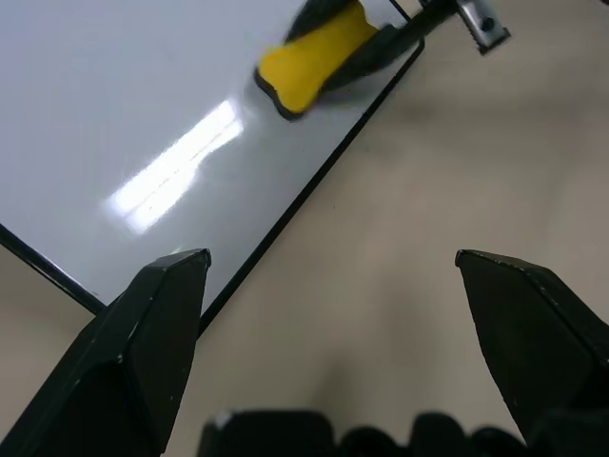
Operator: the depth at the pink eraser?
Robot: No pink eraser visible
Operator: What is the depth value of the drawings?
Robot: No drawings visible
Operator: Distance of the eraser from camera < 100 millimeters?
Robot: No
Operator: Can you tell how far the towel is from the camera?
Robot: No towel in view
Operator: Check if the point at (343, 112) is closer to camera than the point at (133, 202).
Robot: No
